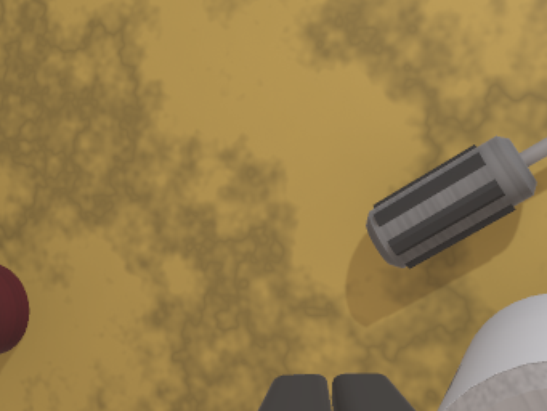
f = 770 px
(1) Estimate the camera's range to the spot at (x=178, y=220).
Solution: 0.302 metres
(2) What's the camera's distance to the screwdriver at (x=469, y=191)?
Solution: 0.244 metres
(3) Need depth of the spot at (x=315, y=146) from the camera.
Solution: 0.284 metres
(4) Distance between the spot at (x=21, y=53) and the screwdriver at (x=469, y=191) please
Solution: 0.197 metres
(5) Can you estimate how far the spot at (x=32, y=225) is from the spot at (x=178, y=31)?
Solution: 0.103 metres
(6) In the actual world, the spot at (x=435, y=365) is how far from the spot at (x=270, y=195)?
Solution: 0.085 metres
